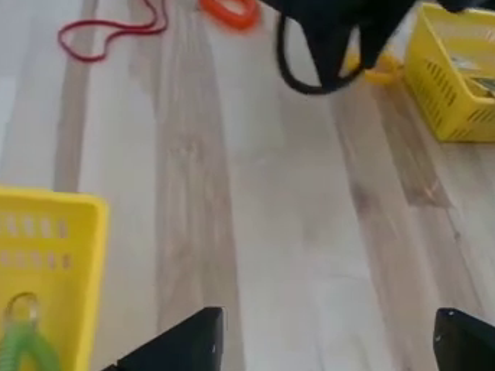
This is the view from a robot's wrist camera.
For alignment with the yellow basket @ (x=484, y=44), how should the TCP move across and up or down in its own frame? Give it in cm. In the end effector's frame, pointing the fingers straight at the yellow basket @ (x=484, y=44) calls for a shift of 17.3 centimetres to the right and 7.9 centimetres up.
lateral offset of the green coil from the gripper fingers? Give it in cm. It comes to 12.5 centimetres to the left.
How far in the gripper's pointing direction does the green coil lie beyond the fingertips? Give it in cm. 7.9 centimetres more.
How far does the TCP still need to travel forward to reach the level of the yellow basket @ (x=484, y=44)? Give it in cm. 37.3 centimetres from the fingertips.
